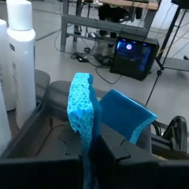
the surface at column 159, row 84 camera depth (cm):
229.0
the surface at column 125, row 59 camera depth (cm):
223.0
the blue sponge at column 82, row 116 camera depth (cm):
7.9
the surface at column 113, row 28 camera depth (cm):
224.9
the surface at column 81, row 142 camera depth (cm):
7.6
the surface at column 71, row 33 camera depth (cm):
262.0
